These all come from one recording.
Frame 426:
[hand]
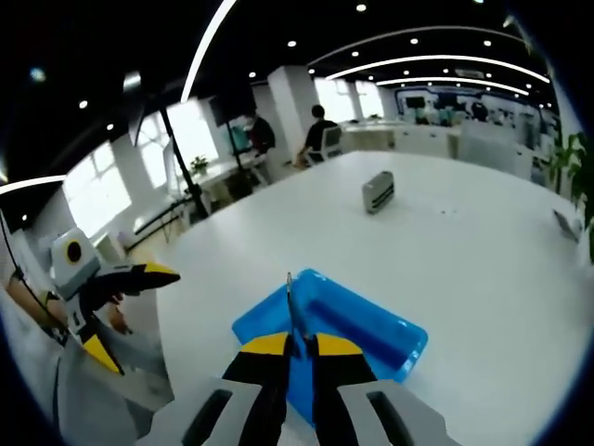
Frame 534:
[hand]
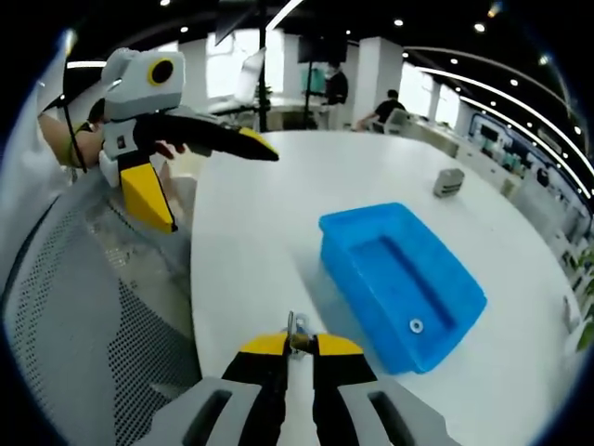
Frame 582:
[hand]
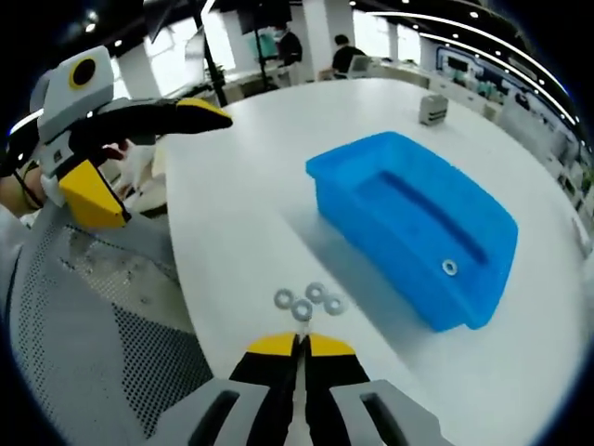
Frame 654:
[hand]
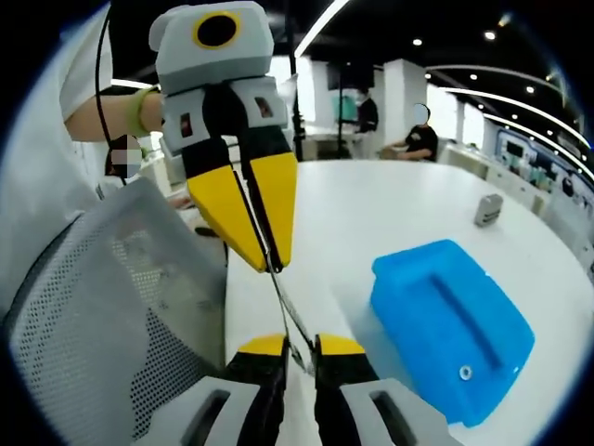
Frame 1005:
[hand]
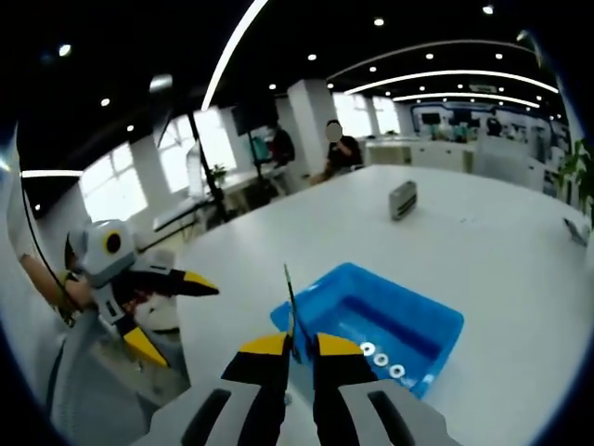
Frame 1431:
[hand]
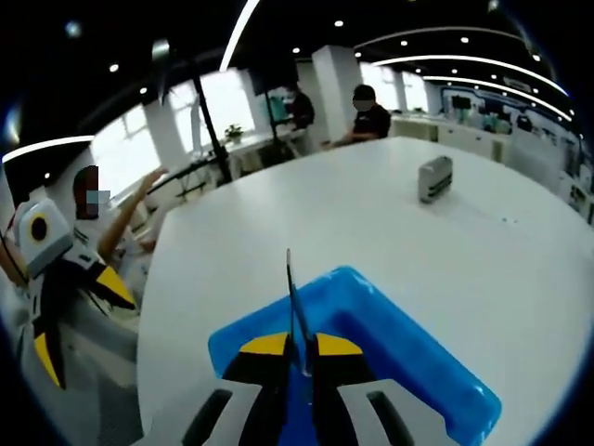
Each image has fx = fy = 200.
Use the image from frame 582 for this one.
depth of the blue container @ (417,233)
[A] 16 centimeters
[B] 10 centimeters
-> A
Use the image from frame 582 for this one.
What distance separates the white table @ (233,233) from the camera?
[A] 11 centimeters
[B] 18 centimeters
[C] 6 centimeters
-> B
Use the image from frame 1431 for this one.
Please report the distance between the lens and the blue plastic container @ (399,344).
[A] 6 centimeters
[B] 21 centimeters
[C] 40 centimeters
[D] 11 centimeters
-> D
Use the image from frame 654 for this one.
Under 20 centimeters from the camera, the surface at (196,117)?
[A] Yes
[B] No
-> A
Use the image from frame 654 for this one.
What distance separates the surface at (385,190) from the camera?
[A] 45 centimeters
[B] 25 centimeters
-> A
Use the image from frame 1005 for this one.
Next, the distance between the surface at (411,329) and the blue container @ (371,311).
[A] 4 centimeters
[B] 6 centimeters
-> B
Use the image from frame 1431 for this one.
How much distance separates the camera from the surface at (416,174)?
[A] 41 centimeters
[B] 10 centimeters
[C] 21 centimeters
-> A
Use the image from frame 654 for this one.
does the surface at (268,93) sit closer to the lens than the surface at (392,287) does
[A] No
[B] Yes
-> B
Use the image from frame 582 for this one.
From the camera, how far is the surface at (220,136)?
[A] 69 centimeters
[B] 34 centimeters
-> B
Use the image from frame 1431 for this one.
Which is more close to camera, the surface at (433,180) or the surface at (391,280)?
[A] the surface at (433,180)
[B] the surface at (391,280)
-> B
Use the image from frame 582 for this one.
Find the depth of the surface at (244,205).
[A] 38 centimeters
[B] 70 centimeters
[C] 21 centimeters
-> C
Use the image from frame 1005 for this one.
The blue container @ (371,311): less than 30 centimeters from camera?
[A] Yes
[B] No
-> A
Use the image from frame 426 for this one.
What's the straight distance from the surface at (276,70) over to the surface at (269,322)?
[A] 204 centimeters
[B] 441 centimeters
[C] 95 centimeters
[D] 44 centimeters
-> B
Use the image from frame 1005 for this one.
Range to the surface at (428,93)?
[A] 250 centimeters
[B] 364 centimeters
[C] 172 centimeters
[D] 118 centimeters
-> B
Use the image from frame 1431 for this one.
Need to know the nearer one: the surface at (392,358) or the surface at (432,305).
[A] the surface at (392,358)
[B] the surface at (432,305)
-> A
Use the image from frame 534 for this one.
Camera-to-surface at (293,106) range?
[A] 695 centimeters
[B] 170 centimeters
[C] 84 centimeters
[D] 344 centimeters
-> B
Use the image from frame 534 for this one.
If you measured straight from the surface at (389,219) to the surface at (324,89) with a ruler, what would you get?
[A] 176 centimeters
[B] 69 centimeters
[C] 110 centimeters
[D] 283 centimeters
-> A
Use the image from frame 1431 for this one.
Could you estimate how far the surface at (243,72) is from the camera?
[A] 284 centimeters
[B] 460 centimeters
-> A
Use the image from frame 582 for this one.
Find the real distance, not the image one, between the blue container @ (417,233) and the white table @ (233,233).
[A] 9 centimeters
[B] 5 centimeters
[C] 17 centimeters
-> C
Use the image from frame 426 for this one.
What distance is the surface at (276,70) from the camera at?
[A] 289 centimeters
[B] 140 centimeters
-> A
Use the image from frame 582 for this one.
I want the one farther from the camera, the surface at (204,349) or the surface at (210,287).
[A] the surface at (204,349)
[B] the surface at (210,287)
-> B
